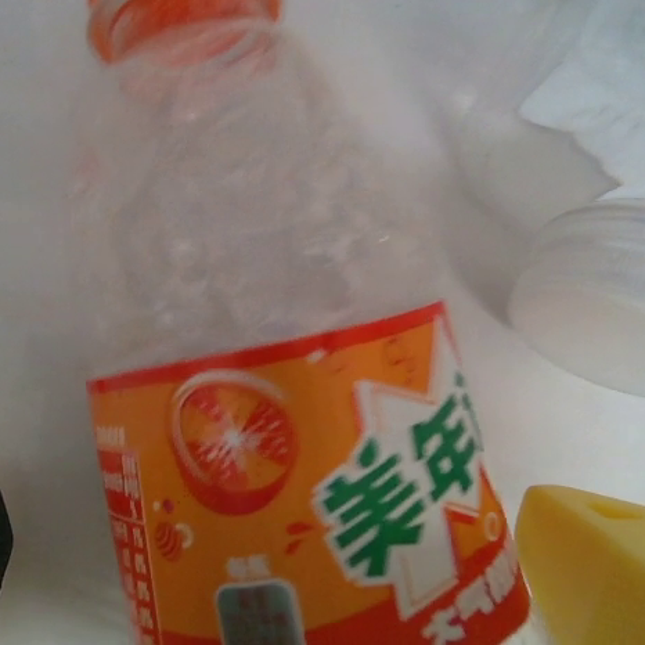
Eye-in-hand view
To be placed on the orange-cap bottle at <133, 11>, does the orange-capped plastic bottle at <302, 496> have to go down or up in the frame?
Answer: up
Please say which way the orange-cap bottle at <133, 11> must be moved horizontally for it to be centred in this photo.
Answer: right
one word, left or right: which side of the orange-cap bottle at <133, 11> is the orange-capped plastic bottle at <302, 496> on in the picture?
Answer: right
